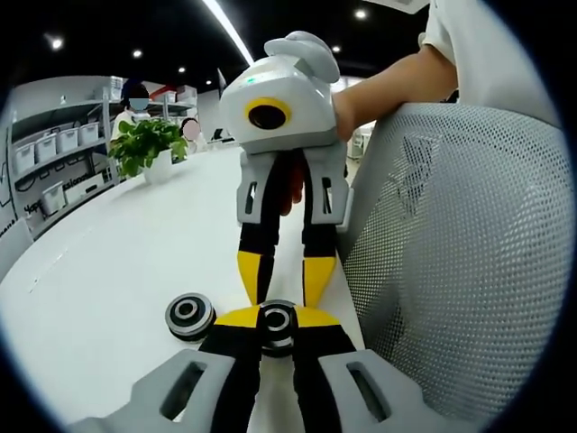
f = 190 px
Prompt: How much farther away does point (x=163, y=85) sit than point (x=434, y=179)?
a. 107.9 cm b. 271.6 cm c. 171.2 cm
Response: b

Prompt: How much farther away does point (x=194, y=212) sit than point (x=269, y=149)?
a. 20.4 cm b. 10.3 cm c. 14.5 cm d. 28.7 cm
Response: a

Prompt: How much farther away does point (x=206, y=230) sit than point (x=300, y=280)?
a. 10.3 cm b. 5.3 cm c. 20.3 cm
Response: a

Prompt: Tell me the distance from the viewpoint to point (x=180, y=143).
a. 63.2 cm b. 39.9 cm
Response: a

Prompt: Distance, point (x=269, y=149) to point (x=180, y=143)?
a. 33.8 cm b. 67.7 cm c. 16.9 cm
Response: b

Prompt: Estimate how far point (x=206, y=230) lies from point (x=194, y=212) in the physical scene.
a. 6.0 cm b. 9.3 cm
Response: b

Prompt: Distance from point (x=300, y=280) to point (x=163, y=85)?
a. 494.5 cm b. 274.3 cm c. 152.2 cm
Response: a

